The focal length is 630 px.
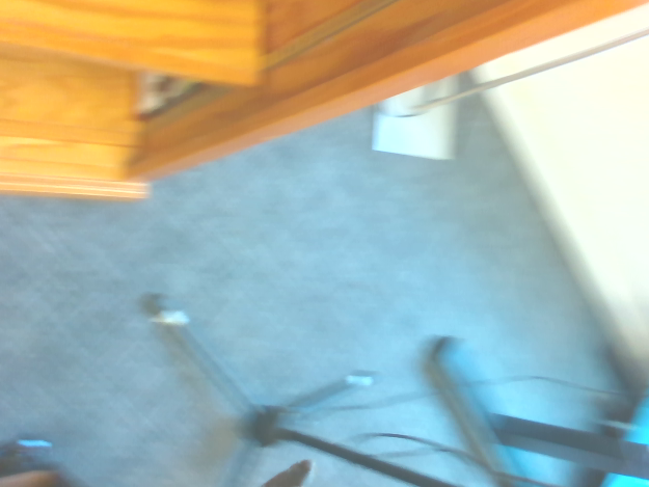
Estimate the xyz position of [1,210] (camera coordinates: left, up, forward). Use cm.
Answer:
(52.6, 5.4, 103.4)

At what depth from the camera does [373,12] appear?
602mm

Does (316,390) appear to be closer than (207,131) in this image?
No

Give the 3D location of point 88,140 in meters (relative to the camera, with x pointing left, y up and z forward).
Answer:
(0.369, 0.161, 0.992)

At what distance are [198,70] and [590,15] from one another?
1.360ft

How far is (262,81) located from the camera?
29.48 inches

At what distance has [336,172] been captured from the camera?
1.556 m

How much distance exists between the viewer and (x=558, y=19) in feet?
1.467

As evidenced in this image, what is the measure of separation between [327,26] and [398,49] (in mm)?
118

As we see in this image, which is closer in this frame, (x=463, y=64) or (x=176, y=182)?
(x=463, y=64)

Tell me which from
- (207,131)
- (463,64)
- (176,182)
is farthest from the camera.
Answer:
(176,182)

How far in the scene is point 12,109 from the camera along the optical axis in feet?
3.019

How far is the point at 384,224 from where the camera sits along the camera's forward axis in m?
1.671

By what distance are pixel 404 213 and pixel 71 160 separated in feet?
3.180

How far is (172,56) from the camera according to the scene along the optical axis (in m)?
0.676

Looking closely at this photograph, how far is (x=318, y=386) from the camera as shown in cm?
151.0

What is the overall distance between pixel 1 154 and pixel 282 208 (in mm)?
645

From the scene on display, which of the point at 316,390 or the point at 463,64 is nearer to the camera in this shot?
the point at 463,64

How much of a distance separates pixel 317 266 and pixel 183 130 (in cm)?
65.5

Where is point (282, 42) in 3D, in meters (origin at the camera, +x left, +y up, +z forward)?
(0.048, 0.231, 0.722)

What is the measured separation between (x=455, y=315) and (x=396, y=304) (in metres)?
0.266

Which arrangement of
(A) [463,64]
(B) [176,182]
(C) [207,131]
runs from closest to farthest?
1. (A) [463,64]
2. (C) [207,131]
3. (B) [176,182]

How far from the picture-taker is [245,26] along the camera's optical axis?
730mm
